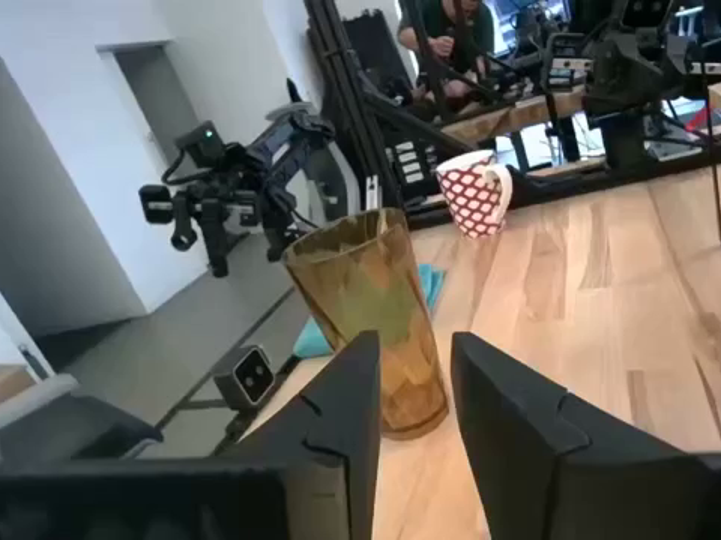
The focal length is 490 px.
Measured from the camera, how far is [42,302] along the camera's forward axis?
4.262 meters

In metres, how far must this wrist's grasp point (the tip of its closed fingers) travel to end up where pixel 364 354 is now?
0.023

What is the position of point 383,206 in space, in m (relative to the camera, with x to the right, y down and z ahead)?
(0.039, -0.106, 0.813)

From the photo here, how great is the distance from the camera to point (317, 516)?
0.039 meters

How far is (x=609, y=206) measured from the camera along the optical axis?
61.9 centimetres

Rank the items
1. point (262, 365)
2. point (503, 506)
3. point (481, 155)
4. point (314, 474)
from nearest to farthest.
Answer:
1. point (314, 474)
2. point (503, 506)
3. point (262, 365)
4. point (481, 155)

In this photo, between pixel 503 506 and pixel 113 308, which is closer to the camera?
pixel 503 506

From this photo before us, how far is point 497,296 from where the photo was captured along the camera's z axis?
512 millimetres

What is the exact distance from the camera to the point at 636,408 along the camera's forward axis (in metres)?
0.308

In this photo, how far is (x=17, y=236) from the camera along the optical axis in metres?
3.998

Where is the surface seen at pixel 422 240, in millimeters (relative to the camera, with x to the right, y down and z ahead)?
(97, -46, 760)

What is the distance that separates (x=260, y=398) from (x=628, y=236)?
1.401 feet

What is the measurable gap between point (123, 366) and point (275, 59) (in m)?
2.903

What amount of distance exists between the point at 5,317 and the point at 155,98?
236.4 cm

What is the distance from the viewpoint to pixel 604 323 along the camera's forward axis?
40.3cm

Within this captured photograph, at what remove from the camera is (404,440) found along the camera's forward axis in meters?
0.364

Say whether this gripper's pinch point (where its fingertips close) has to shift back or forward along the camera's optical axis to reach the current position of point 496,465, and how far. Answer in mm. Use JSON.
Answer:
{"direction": "back", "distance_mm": 28}

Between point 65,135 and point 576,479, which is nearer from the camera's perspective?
point 576,479

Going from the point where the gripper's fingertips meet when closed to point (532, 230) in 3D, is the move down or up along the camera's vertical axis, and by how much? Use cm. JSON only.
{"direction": "up", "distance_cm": 7.1}

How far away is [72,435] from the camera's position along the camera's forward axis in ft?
4.135

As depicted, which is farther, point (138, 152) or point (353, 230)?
point (138, 152)

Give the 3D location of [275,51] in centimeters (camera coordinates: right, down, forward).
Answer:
(-75.9, -196.1, 440.8)

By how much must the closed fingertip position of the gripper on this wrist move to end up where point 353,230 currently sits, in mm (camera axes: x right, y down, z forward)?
(-20, -48, 249)

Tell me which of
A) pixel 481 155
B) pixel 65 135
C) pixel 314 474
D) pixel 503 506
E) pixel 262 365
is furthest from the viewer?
pixel 65 135

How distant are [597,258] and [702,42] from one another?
23.6 centimetres

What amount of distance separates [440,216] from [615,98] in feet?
1.121

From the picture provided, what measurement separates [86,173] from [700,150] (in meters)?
4.154
